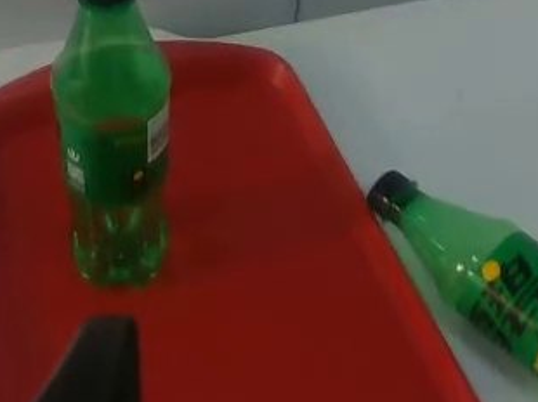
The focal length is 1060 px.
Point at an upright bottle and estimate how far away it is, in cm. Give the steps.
Position in the image: (113, 127)
Edges: (56, 116), (169, 116)
Apparent size = 169 - 56 = 113 px
Actual size ≈ 5.7 cm
Distance from the camera = focal length · actual size / apparent size = 1060 · 5.7 / 113 = 53.5 cm
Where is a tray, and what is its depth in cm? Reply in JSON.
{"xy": [301, 352], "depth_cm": 61.3}
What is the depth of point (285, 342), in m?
0.618
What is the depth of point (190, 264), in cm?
65.6
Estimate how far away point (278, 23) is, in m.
0.853
